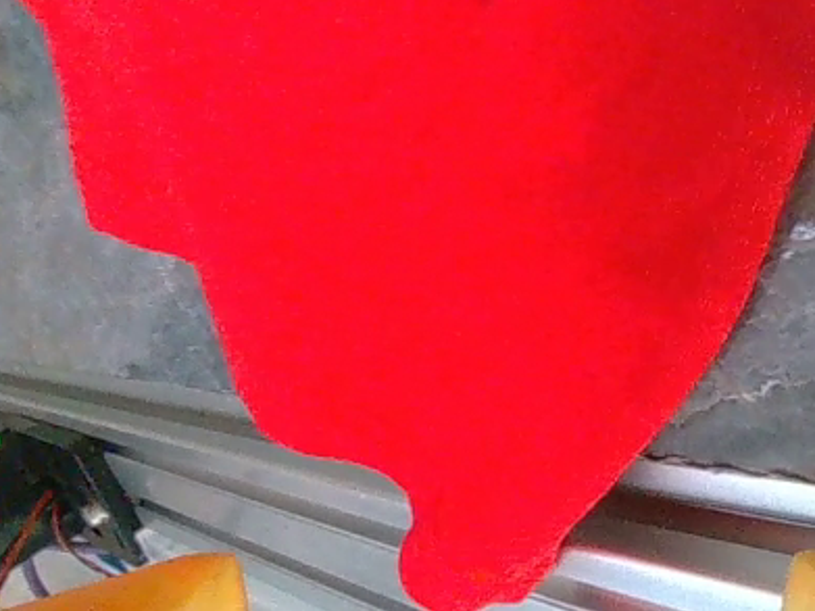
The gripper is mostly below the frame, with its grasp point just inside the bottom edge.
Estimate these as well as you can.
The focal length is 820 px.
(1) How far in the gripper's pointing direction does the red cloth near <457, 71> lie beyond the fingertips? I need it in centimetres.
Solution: roughly 4.5 cm
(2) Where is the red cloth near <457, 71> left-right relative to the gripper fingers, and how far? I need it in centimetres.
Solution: 0.8 cm left
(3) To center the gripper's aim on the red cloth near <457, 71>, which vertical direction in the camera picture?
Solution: up
